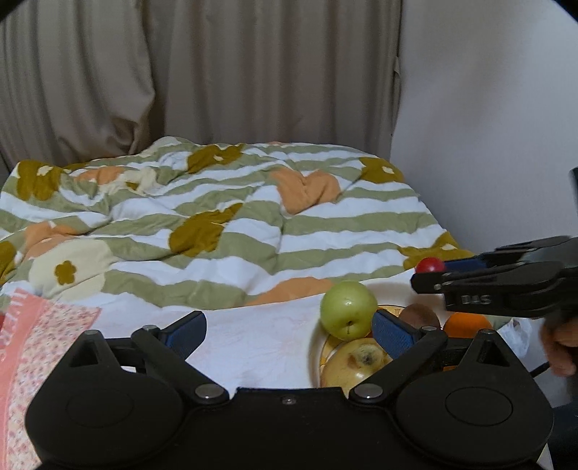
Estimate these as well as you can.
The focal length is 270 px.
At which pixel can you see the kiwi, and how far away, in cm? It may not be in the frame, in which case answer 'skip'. 419,315, 24.3 centimeters
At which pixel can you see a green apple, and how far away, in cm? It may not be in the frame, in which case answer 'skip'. 349,310, 22.1 centimeters
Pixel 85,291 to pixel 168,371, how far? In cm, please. 62.3 centimeters
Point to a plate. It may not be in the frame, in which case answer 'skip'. 317,356
